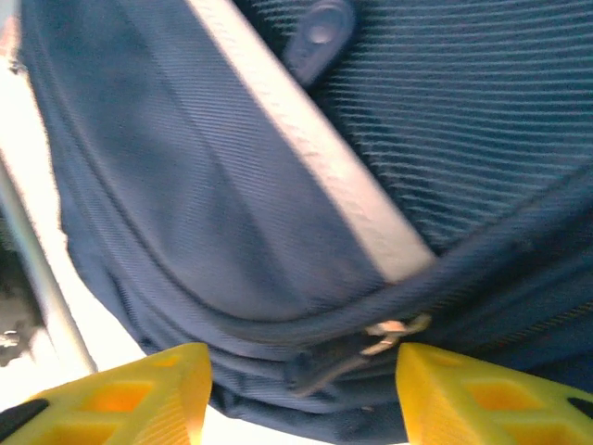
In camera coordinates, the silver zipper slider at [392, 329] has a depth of 8.3 cm.
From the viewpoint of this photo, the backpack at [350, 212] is 8.0 cm away.
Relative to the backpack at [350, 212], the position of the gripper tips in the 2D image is lower.
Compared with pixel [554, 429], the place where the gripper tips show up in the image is higher.
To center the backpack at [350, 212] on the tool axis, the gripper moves 1.1 cm to the right and 4.0 cm up.
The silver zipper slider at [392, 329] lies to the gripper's right.
